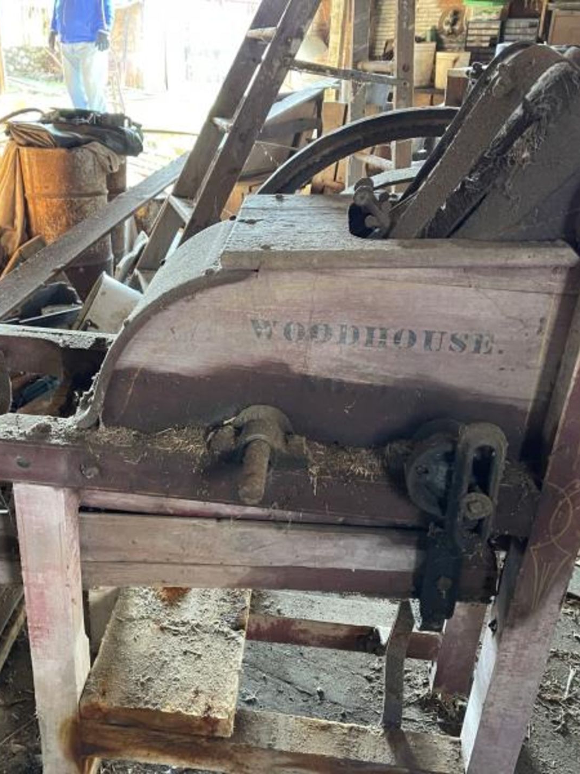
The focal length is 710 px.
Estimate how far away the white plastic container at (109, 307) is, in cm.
264.3
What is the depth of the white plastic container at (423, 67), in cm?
620.3
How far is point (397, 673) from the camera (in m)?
1.51
